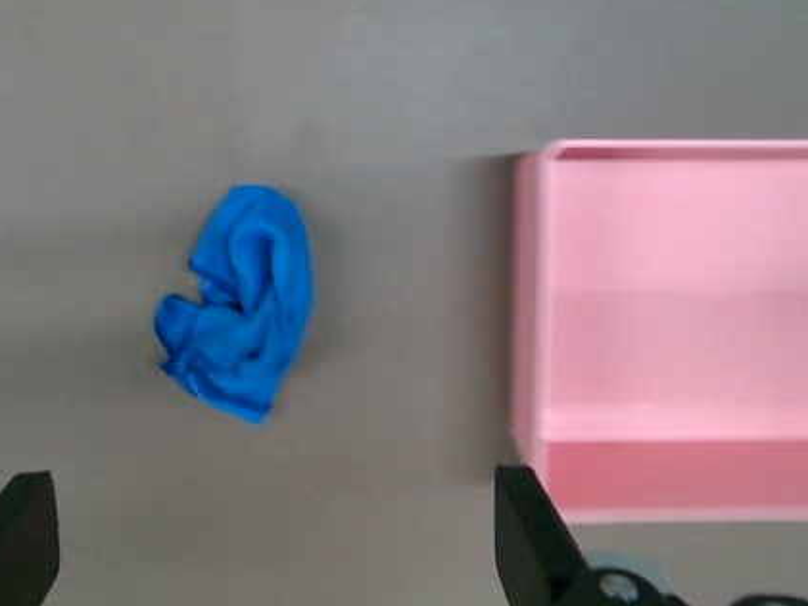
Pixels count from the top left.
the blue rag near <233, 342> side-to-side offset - Left by 2 in
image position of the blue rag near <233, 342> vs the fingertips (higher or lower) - Higher
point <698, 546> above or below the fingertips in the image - Below
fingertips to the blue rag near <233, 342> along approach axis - 13 in
